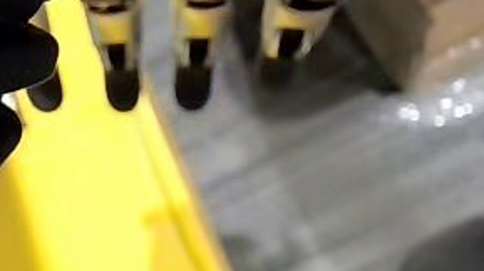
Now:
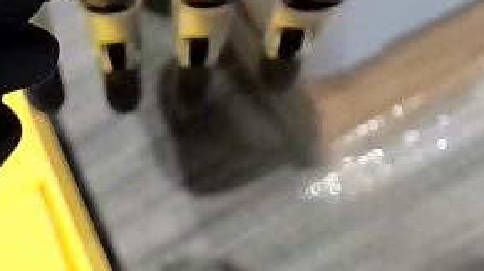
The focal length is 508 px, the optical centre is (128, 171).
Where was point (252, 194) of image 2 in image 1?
[328, 122]
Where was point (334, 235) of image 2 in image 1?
[416, 163]
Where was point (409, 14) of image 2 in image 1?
out of view
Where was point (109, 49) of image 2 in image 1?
on the gripper
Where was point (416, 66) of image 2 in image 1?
out of view
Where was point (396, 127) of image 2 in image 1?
out of view
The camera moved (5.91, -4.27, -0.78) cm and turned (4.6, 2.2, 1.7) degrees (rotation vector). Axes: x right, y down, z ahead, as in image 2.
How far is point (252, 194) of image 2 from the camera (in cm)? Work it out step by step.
Same point in image 1: (328, 122)
Lens distortion: small
With the camera's turn undone = (328, 122) rotated by (-4.6, -2.2, -1.7) degrees = (304, 158)
Shift in x = 304 - 252 = 52 px
Pixels from centre = 304 - 128 = 176 px
Depth = (focal length · move right - pixels from centre · move ahead) / shift = (508 · 5.91 - 176 · (-0.78)) / 52 = (3002.28 - (-137.28)) / 52 = 3139.56 / 52 = 60.4 cm
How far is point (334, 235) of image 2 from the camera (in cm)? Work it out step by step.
Same point in image 1: (416, 163)
Lens distortion: small
With the camera's turn undone = (416, 163) rotated by (-4.6, -2.2, -1.7) degrees = (391, 195)
Shift in x = 391 - 334 = 57 px
Pixels from centre = 391 - 128 = 263 px
Depth = (focal length · move right - pixels from centre · move ahead) / shift = (508 · 5.91 - 263 · (-0.78)) / 57 = (3002.28 - (-205.14)) / 57 = 3207.42 / 57 = 56.3 cm
